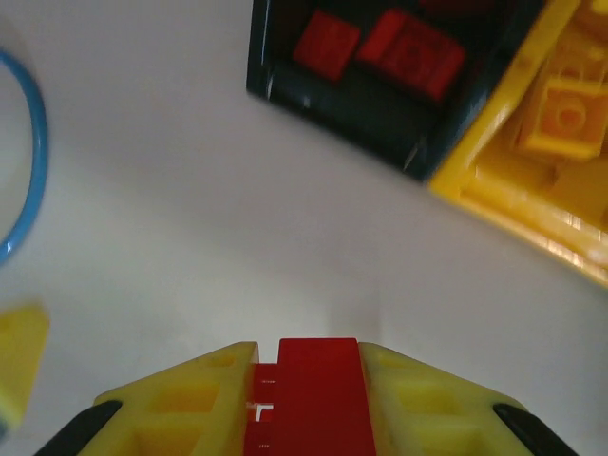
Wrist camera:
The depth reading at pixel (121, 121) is 26 cm.
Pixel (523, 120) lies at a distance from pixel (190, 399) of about 21 cm.
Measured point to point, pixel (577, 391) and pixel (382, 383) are 23 cm apart.
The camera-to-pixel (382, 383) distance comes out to 7 cm.
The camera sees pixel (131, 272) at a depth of 27 cm.
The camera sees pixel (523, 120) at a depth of 20 cm.
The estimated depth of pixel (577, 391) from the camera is 23 cm.
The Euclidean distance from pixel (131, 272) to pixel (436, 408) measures 24 cm.
